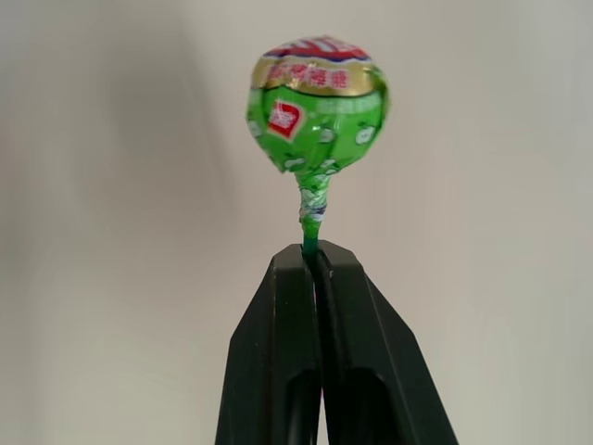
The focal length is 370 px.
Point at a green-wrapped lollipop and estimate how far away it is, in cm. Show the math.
Position in the image: (319, 106)
Edges: (249, 93), (359, 159)
Span in pixels = √((359 - 249)² + (159 - 93)²) = 128 px
Actual span ≈ 2.9 cm
Depth = focal length × actual span / span in pixels = 370 × 2.9 / 128 = 8.4 cm
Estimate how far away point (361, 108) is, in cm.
7.9
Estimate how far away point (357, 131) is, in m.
0.080
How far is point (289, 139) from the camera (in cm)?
8.0
